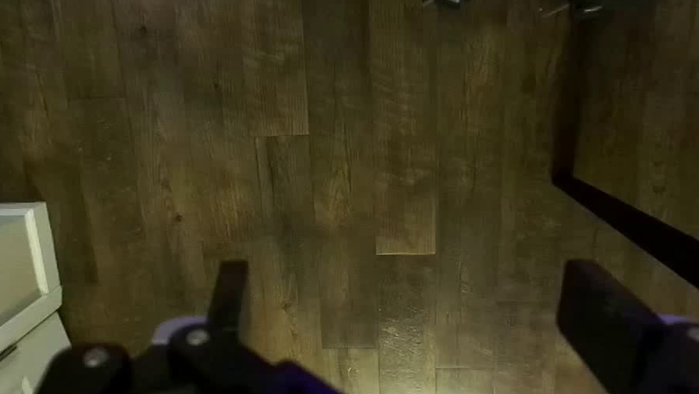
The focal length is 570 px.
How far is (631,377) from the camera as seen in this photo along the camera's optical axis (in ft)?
0.433

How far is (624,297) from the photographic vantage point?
0.456ft

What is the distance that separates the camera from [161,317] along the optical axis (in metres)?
1.384

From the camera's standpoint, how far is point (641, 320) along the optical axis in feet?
0.432

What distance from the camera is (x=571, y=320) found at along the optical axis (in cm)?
15.9

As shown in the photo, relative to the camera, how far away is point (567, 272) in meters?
0.163

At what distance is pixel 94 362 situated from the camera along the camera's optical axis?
10.2 cm

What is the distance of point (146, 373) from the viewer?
10.9 centimetres

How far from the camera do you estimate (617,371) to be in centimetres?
13.7

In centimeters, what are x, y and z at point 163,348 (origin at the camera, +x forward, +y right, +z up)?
(11.4, -3.8, -3.1)
